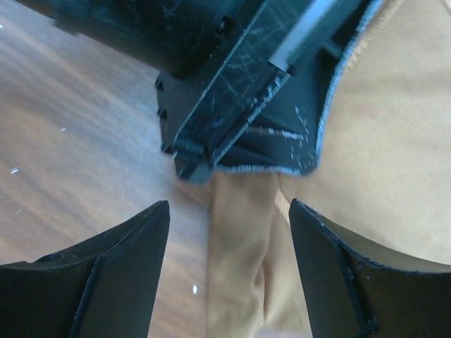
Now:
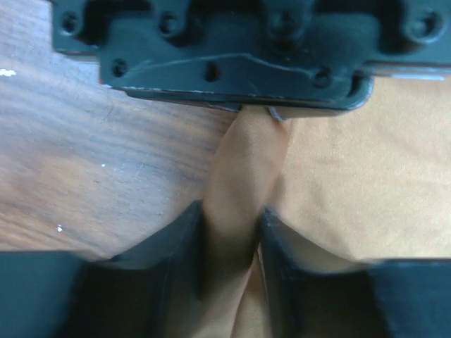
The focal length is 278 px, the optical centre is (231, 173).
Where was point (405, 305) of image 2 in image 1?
on the gripper
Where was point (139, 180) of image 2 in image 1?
[91, 150]
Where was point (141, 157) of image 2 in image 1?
[97, 132]
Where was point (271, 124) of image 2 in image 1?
moved
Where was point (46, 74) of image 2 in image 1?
[28, 36]
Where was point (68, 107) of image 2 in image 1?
[42, 70]
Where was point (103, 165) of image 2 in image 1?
[63, 129]
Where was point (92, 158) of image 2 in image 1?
[55, 121]
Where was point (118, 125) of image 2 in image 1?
[83, 99]
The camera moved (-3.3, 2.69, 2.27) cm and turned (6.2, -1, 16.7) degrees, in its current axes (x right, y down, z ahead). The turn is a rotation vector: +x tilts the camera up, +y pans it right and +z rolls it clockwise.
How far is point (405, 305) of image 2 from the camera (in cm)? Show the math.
In image 1: it moves with the camera, so can't triangulate
Estimated depth: about 3.0 cm
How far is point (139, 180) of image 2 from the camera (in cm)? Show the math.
In image 1: (91, 150)
Lens distortion: small
With the camera's turn undone = (91, 150) rotated by (-6.2, 1, -16.7) degrees = (100, 220)
Parallax in y = 220 - 180 = 40 px
Pixels from centre = 220 - 173 = 47 px
Depth = (focal length * move down - pixels from centre * move ahead) / parallax = (278 * 2.69 - 47 * 2.27) / 40 = (747.82 - 106.69) / 40 = 641.13 / 40 = 16.0 cm
